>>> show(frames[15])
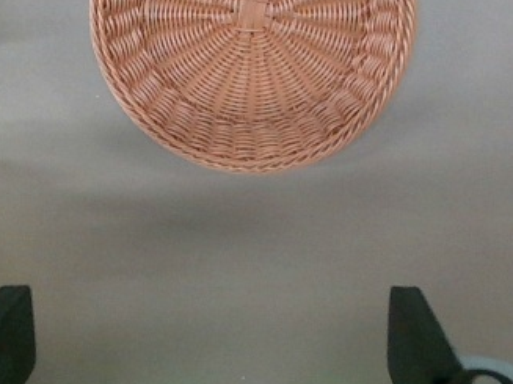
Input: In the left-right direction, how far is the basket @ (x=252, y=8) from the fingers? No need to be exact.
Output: right 5 mm
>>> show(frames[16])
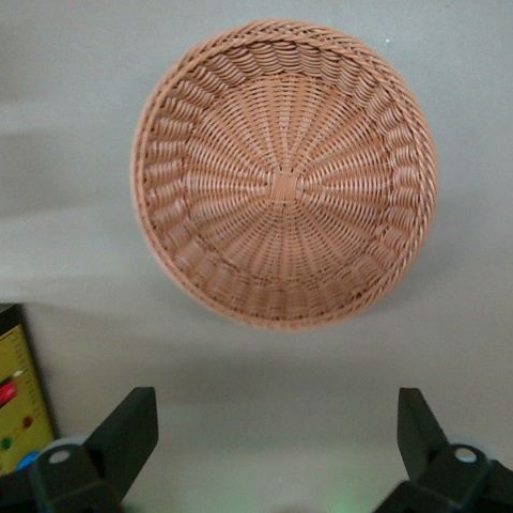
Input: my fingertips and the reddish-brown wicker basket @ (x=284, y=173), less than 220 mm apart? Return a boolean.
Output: false
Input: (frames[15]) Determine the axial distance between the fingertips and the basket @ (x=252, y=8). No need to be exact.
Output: about 440 mm
